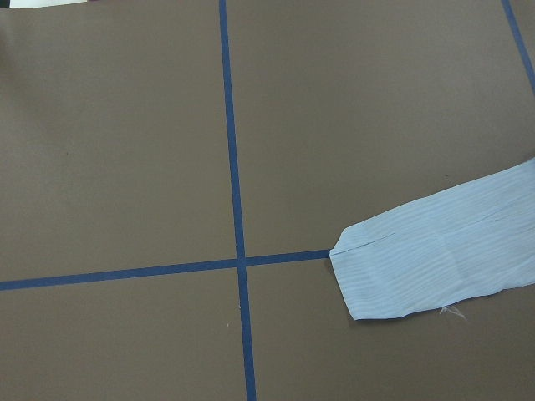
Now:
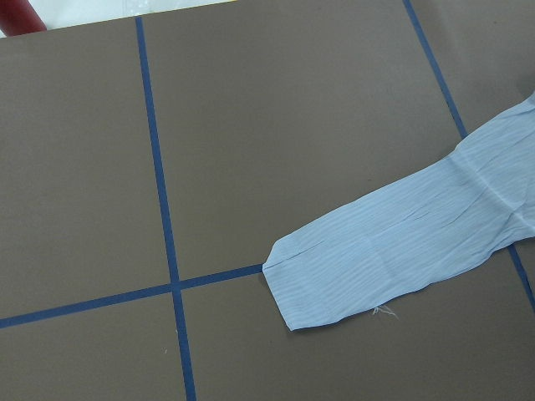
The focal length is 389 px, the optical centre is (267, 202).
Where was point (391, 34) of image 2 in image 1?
[482, 25]
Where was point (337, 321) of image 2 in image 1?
[402, 316]
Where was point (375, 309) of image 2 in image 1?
[443, 309]
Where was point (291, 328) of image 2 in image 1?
[354, 318]
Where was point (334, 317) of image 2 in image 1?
[400, 312]
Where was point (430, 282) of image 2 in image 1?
[504, 288]
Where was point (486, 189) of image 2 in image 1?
out of view
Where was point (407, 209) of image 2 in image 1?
[485, 209]
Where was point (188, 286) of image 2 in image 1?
[254, 263]
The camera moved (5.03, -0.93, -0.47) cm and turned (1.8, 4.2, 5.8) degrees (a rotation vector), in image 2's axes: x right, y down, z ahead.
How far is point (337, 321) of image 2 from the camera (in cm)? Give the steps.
Same point in image 1: (402, 316)
Lens distortion: small
With the camera's turn undone = (402, 316) rotated by (-1.8, -4.2, -5.8) degrees = (383, 314)
Disparity in x = 383 − 337 = 46 px
Pixels from centre = 383 − 267 = 116 px
Depth = (focal length × move right − pixels from centre × move ahead) / disparity = (389 × 5.03 − 116 × (-0.47)) / 46 = (1956.67 − (-54.52)) / 46 = 2011.19 / 46 = 43.7 cm
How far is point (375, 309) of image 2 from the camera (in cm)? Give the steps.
Same point in image 1: (443, 309)
Lens distortion: small
With the camera's turn undone = (443, 309) rotated by (-1.8, -4.2, -5.8) degrees = (421, 302)
Disparity in x = 421 − 375 = 46 px
Pixels from centre = 421 − 267 = 154 px
Depth = (focal length × move right − pixels from centre × move ahead) / disparity = (389 × 5.03 − 154 × (-0.47)) / 46 = (1956.67 − (-72.38)) / 46 = 2029.05 / 46 = 44.1 cm
